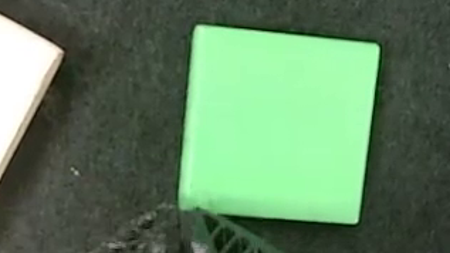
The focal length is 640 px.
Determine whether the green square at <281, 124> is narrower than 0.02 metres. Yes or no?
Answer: no
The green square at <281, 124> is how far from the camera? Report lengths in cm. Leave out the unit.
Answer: 12.6
